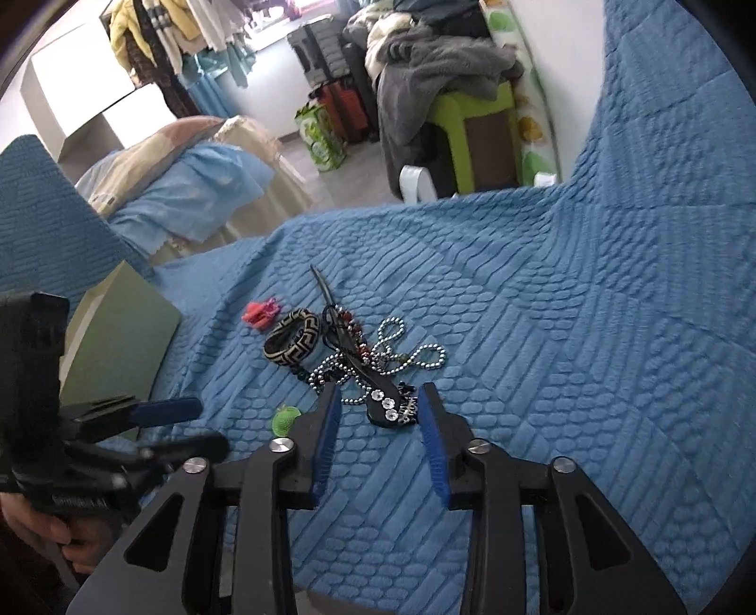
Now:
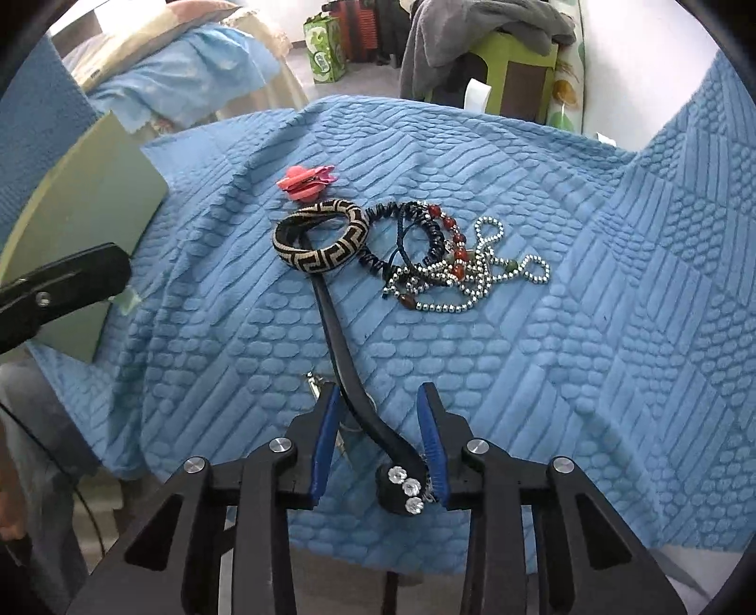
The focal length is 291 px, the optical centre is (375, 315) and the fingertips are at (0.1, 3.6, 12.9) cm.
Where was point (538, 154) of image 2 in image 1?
[455, 233]
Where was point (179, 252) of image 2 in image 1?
[187, 369]
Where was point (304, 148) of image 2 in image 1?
[266, 280]
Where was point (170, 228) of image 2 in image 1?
[184, 347]
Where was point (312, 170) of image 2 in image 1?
[264, 303]
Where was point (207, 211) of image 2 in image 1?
[201, 339]
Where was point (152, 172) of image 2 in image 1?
[166, 305]
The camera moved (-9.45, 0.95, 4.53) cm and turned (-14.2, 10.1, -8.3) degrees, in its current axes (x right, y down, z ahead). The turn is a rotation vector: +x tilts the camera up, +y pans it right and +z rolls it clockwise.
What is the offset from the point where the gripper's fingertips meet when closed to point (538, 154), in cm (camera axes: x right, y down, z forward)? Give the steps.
Same point in image 1: (455, 233)
Lens distortion: too large to triangulate
Depth ≈ 18.8 cm
Right of the camera ≈ 13.7 cm
Down from the camera ≈ -13.5 cm
Offset = (right, down, depth) - fingertips = (13.7, -13.5, 18.8) - (0.1, 3.6, 12.9) = (13.6, -17.1, 5.9) cm
Between the fingers? no
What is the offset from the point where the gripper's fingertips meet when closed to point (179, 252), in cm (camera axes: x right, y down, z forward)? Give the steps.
Same point in image 1: (187, 369)
Lens distortion: too large to triangulate
Depth ≈ 15.9 cm
Right of the camera ≈ -13.1 cm
Down from the camera ≈ -4.2 cm
Offset = (right, down, depth) - fingertips = (-13.1, -4.2, 15.9) - (0.1, 3.6, 12.9) = (-13.2, -7.8, 3.0) cm
Between the fingers? no
